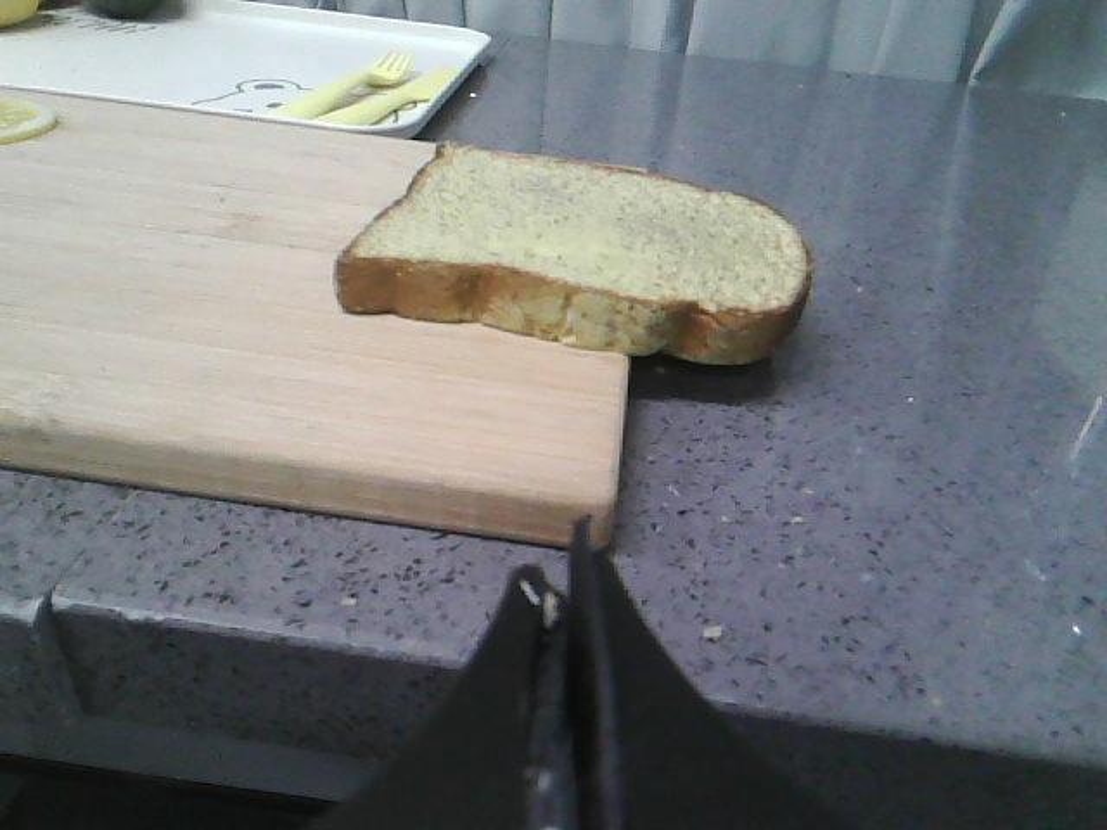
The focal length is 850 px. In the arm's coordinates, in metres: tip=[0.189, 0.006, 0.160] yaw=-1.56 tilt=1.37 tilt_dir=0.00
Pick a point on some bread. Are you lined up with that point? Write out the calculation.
Bread: pixel (585, 255)
Where the gripper would land, going straight down: below the picture
Offset right in the picture ≈ 0.009 m
Offset up in the picture ≈ 0.174 m
Picture right, in the arm's axes = (cos(yaw), sin(yaw)) = (cos(-1.56), sin(-1.56)) = (0.011, -1.000)
Picture up, in the arm's axes = (-sin(yaw), cos(yaw)) = (1.000, 0.011)
Move = offset right × picture right + offset up × picture up = 0.009 × (0.011, -1.000) + 0.174 × (1.000, 0.011) = (0.174, -0.007) m
Target = tip + move = (0.189, 0.006) + (0.174, -0.007) = (0.363, -0.001) m
Distance to move = √(0.174² + (-0.007)²) = 0.174 m
Lined up (within 0.02 m)? 0.174 ≥ 0.02, so no
